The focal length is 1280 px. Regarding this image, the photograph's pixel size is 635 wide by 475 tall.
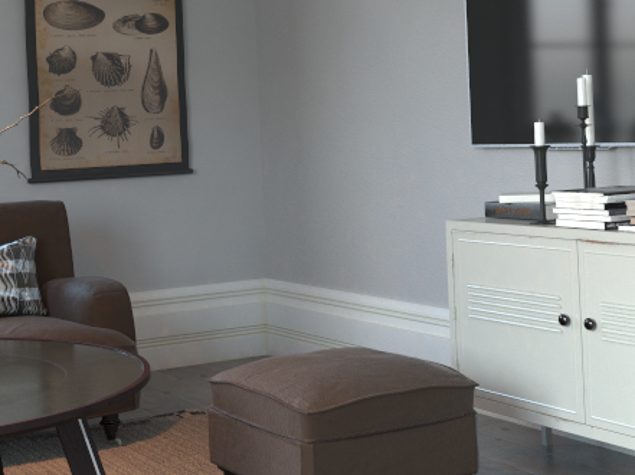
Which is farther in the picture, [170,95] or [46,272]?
[170,95]

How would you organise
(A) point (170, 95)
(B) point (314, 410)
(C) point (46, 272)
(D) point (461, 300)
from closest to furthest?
(B) point (314, 410)
(D) point (461, 300)
(C) point (46, 272)
(A) point (170, 95)

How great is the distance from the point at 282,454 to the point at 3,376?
0.72 metres

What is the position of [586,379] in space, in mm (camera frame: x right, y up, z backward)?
(728, -382, -3604)

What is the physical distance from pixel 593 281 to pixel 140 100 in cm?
270

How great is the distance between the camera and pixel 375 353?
3.59 metres

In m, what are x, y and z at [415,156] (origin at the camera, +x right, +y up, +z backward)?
(0.38, 0.32, -5.03)

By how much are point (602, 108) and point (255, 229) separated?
7.53ft

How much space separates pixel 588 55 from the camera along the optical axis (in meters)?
4.15

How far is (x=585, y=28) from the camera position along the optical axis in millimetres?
4144

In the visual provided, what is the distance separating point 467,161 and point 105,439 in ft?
5.40

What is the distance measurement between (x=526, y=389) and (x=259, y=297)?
240cm

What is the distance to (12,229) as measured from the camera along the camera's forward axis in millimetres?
4764

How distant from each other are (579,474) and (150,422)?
1.57m

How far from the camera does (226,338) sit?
19.5 feet

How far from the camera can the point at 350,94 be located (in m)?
5.37

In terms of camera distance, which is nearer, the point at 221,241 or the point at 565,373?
the point at 565,373

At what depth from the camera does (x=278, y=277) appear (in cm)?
599

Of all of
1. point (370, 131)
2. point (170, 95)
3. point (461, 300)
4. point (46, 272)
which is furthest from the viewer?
point (170, 95)

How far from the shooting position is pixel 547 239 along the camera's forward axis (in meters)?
3.68

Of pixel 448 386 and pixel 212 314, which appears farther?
pixel 212 314

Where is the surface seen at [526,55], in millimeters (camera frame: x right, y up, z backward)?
(707, 621, -4388)

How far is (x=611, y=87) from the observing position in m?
4.08
